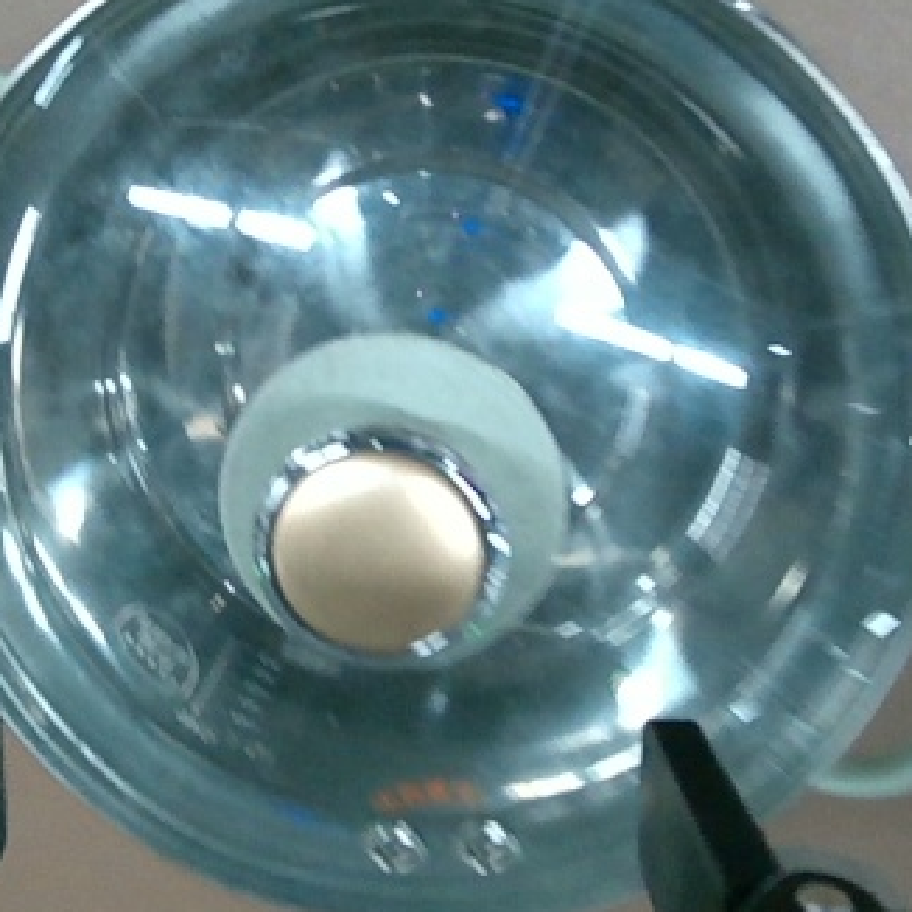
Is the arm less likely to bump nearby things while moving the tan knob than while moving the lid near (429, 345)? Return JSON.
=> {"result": "yes"}
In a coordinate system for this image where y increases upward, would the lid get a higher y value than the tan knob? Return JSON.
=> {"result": "yes"}
